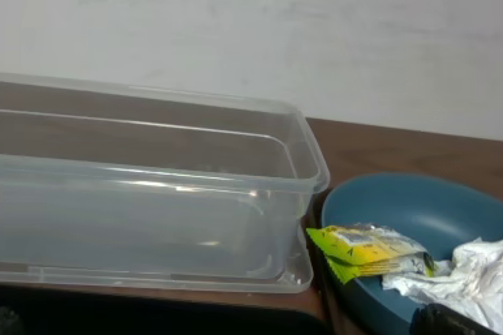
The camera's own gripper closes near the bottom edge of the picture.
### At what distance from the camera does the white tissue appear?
Approximately 12.4 in.

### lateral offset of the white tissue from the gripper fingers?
Looks like 8.1 in right.

